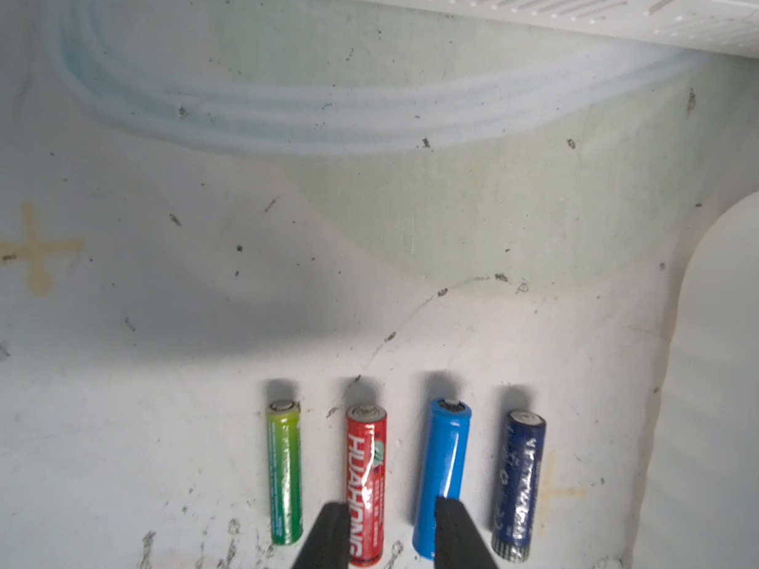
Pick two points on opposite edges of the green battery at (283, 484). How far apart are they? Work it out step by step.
Actual span ≈ 4.5 cm
Endpoints: (282, 400), (285, 544)
Span in the image = sqrt((285 - 282)^2 + (544 - 400)^2) = 144 px
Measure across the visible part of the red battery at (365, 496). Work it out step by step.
Actual span ≈ 4.9 cm
Endpoints: (365, 566), (366, 405)
Span in the image = sqrt((366 - 365)^2 + (566 - 405)^2) = 161 px
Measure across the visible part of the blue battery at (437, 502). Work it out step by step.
Actual span ≈ 5.1 cm
Endpoints: (430, 559), (452, 400)
Span in the image = sqrt((452 - 430)^2 + (559 - 400)^2) = 161 px
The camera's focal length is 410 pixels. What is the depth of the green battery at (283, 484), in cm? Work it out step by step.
Distance from the camera = focal length * actual span / span in the image = 410 * 4.5 / 144 = 12.8 cm
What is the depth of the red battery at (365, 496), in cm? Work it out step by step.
Distance from the camera = focal length * actual span / span in the image = 410 * 4.9 / 161 = 12.5 cm
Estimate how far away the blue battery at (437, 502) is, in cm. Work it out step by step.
Distance from the camera = focal length * actual span / span in the image = 410 * 5.1 / 161 = 13.0 cm
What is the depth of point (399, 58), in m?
0.127
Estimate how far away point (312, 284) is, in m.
0.132
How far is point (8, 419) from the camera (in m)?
0.124
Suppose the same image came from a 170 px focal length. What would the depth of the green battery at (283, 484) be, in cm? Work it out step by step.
Distance from the camera = focal length * actual span / span in the image = 170 * 4.5 / 144 = 5.3 cm
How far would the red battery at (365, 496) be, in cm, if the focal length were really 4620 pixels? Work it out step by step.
Distance from the camera = focal length * actual span / span in the image = 4620 * 4.9 / 161 = 140.6 cm
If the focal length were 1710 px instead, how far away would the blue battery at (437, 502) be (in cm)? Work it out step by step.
Distance from the camera = focal length * actual span / span in the image = 1710 * 5.1 / 161 = 54.2 cm
